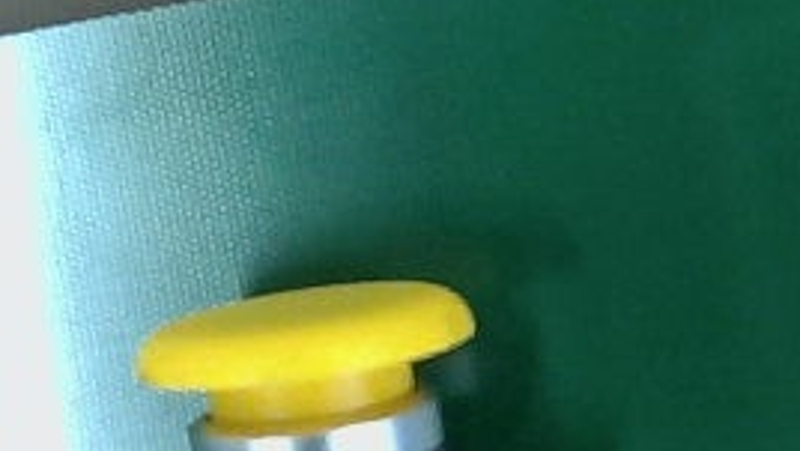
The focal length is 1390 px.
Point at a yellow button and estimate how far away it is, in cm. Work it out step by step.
Pixel: (320, 356)
Edge pixels: (142, 379), (468, 338)
Apparent size = √((468 − 142)² + (379 − 338)²) = 329 px
Real size ≈ 3.8 cm
Depth = focal length × real size / apparent size = 1390 × 3.8 / 329 = 16.1 cm
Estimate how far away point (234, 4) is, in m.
0.180
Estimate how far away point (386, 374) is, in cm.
16.0
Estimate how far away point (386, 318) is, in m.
0.158
